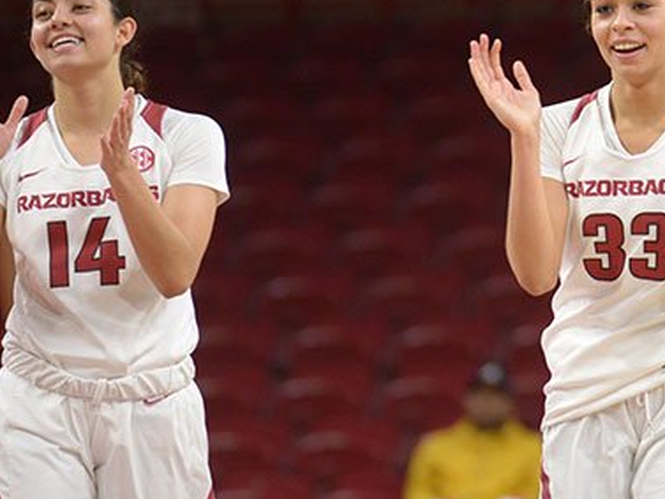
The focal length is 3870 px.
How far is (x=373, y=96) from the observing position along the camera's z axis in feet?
93.1

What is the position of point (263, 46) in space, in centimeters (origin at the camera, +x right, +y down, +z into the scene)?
(-53, -156, 2980)

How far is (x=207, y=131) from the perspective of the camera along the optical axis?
9621 millimetres

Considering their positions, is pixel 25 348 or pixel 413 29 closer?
pixel 25 348

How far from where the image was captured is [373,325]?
23.4 meters

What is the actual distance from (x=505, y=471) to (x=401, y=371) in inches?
177

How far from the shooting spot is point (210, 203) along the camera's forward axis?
31.1 ft

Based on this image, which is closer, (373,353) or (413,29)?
(373,353)

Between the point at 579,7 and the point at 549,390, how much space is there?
1952cm

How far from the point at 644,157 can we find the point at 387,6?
825 inches

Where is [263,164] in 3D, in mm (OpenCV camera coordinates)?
(-475, -585, 26788)

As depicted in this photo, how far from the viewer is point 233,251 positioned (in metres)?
25.4

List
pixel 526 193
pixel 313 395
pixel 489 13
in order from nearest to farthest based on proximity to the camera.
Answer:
pixel 526 193 < pixel 313 395 < pixel 489 13

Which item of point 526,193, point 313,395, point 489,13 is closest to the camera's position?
point 526,193

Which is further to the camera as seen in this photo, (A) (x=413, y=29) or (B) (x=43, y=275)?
(A) (x=413, y=29)

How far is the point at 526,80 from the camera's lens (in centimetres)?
906

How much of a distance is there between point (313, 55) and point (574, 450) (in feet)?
67.7

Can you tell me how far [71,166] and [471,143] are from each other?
17.4 m

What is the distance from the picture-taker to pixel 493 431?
18.2 meters

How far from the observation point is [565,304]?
30.6 ft

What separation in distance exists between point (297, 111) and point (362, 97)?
1.77 feet

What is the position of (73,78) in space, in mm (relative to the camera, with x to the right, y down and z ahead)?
(-638, -421, 9547)

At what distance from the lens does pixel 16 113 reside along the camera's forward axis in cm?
942
